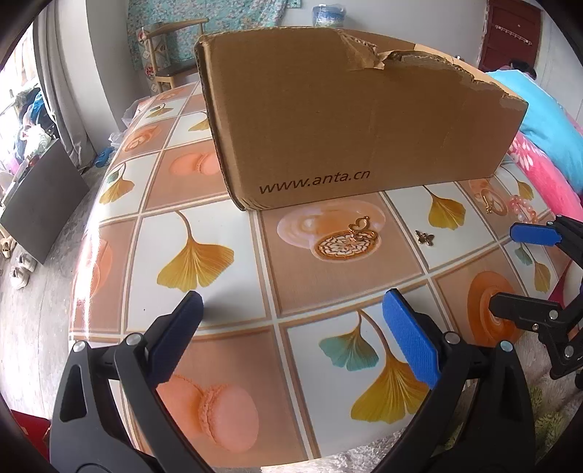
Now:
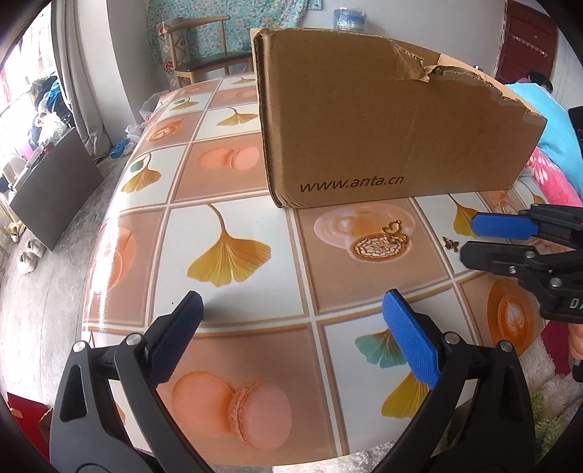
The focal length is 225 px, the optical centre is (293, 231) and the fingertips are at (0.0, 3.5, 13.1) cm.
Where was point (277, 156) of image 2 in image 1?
[232, 160]
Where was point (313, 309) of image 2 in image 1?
[275, 312]
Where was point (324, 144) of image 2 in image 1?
[278, 143]
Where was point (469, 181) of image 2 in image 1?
[446, 170]
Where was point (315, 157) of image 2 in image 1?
[270, 158]
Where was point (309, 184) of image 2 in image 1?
[268, 185]
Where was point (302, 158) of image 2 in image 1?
[258, 160]
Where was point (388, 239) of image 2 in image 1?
[355, 236]
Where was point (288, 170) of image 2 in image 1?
[245, 173]
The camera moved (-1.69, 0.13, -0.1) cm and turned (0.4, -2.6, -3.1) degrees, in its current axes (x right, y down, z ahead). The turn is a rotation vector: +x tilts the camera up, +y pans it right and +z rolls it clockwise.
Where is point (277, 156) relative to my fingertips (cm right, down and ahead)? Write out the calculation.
In image 1: (232, 160)
Lens distortion: too large to triangulate
Estimated depth ≈ 11.6 cm
Right of the camera ≈ -0.9 cm
Down from the camera ≈ -4.0 cm
From the fingertips = (right, down, depth) - fingertips = (-0.9, -4.0, 11.6) - (0.0, 3.5, 13.1) = (-0.9, -7.5, -1.5) cm
Between the fingers? no
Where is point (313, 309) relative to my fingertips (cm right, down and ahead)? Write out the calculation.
In image 1: (275, 312)
Lens distortion: small
With the camera's turn undone = (275, 312) rotated by (-0.4, 2.6, 3.1) degrees = (281, 313)
Disparity in x = 281 - 313 = -32 px
Pixels from centre = 281 - 293 = -12 px
Depth = (focal length · move right - pixels from centre · move ahead) / disparity = (225 · (-1.69) - (-12) · (-0.1)) / (-32) = (-380.25 - 1.2) / (-32) = -381.45 / (-32) = 11.9 cm
Right of the camera ≈ 1.1 cm
Down from the camera ≈ 4.3 cm
From the fingertips = (right, down, depth) - fingertips = (1.1, 4.3, 11.9) - (0.0, 3.5, 13.1) = (1.1, 0.8, -1.2) cm
Between the fingers? yes
